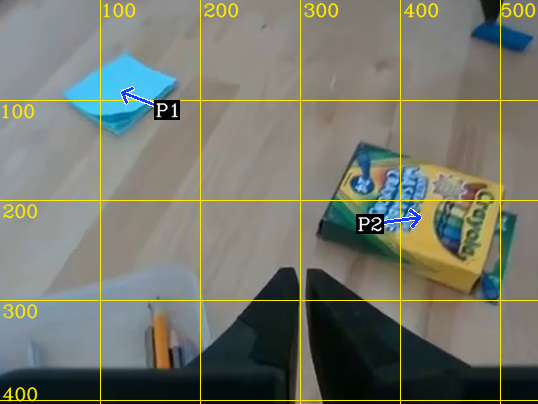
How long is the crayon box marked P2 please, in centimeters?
11.8
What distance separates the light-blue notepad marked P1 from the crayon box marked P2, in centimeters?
27.7
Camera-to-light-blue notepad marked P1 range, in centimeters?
36.3
